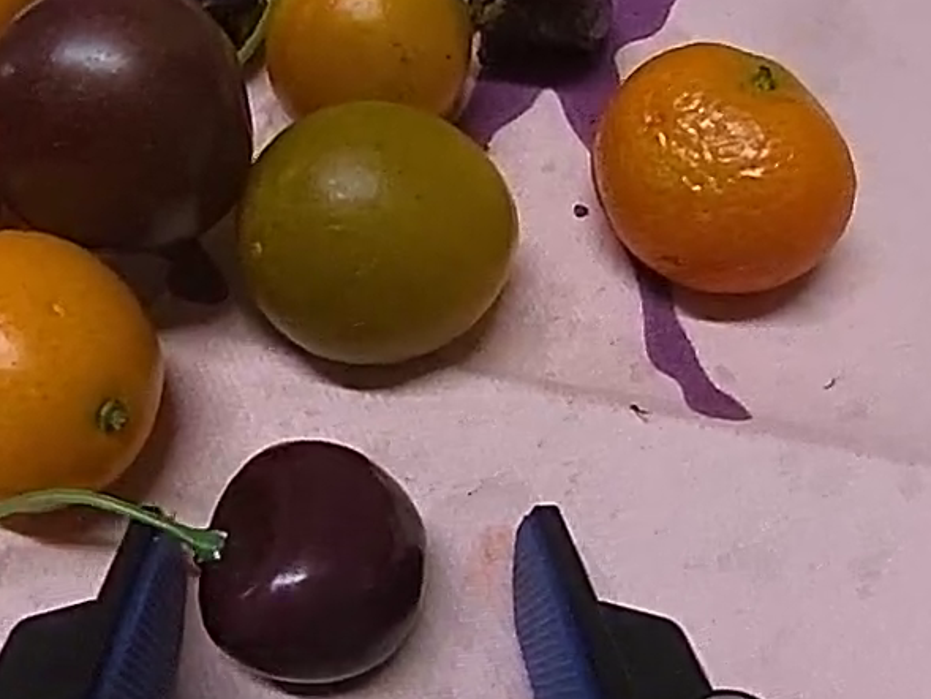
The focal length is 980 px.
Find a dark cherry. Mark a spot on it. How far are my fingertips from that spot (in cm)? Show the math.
Where the fingertips would meet: pixel (358, 557), depth ≈ 12.9 cm
Dark cherry: pixel (315, 581), depth ≈ 10.5 cm
Forward = object depth − fingertip depth = 10.5 − 12.9 = -2.4 cm
Right of the fingertips ≈ -0.5 cm
Down from the fingertips ≈ -0.4 cm
Distance = √(forward² + right² + down²) = √((-2.4)² + (-0.5)² + (-0.4)²) = 2.5 cm
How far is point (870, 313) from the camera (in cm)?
14.8
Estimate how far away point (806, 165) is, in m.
0.135
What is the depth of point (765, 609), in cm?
11.7
